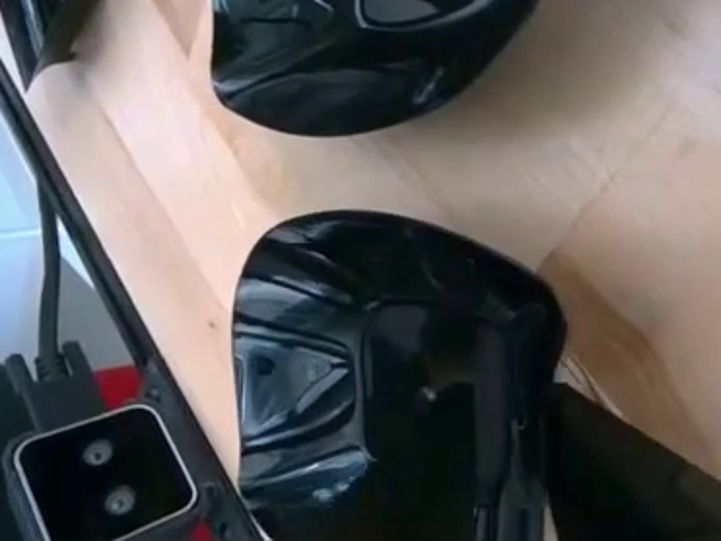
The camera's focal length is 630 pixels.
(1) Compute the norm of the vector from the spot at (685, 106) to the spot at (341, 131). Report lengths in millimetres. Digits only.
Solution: 58
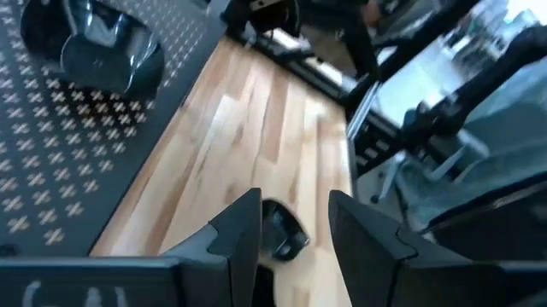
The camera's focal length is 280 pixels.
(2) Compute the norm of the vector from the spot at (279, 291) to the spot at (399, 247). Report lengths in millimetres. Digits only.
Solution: 337
